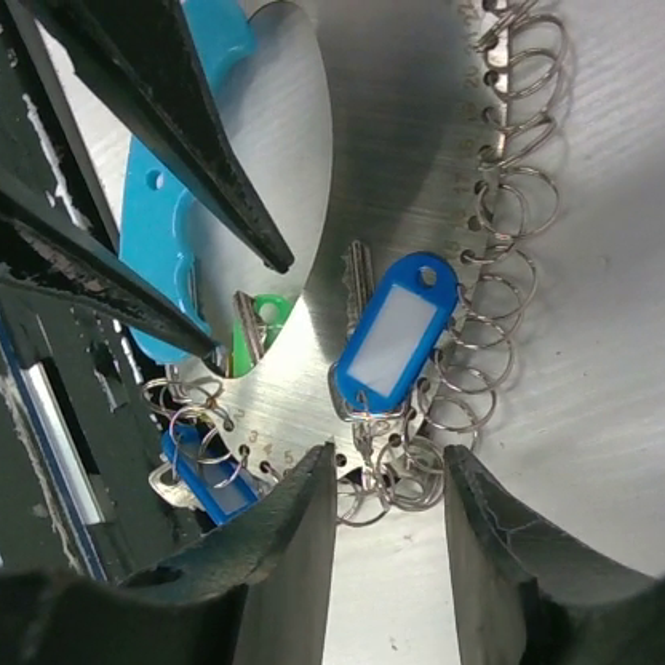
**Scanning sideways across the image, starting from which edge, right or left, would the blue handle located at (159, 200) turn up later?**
right

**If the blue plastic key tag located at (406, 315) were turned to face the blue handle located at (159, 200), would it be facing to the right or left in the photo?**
left

